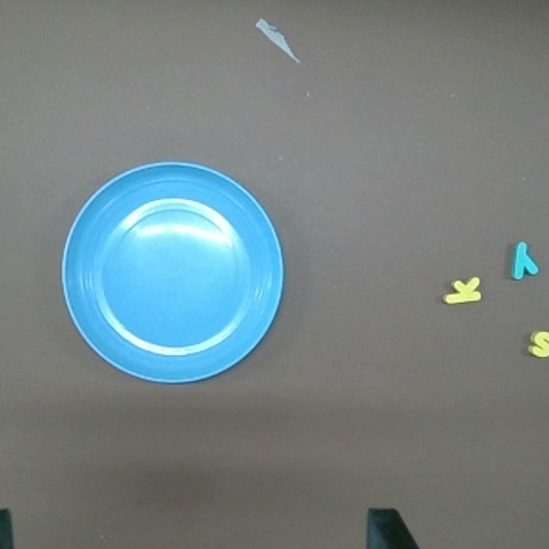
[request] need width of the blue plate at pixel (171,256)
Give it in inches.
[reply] 7.7 inches.
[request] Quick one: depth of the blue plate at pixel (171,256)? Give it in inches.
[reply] 21.9 inches.
